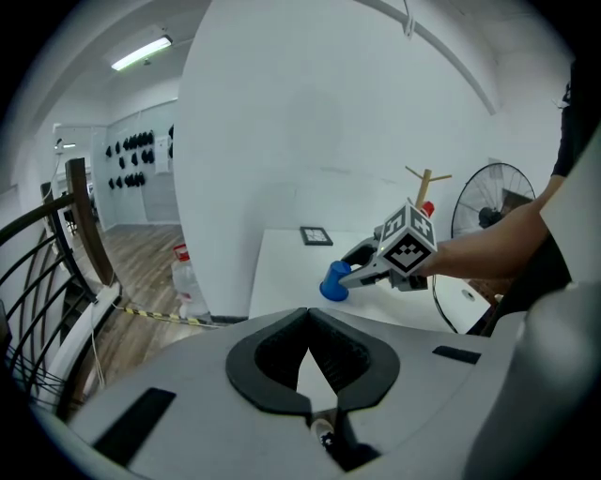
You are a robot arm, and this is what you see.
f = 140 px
Which one is more in the foreground, point (326, 264) or the blue cup at (335, 281)? Tell me briefly.

It's the blue cup at (335, 281).

Which one is more in the foreground, point (303, 286) or point (267, 119)? Tell me briefly.

It's point (303, 286).

Which one is more in the foreground, point (373, 192) or point (320, 144)? Tell me briefly.

It's point (320, 144).

